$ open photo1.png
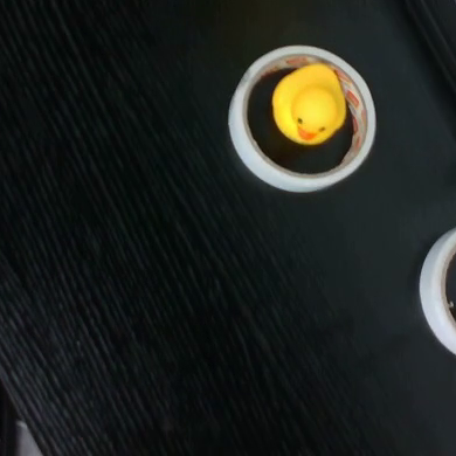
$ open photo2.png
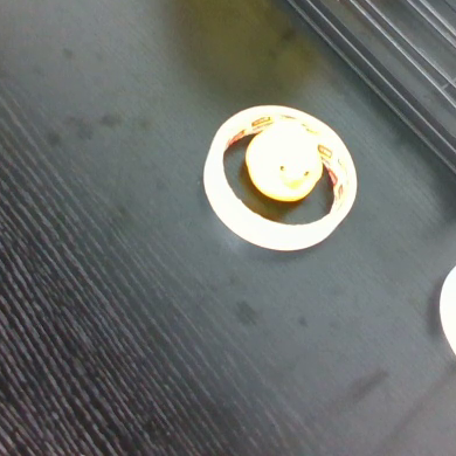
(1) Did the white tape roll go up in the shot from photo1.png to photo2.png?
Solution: no
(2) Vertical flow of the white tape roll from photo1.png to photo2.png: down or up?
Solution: down
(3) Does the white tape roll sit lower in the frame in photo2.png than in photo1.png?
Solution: yes
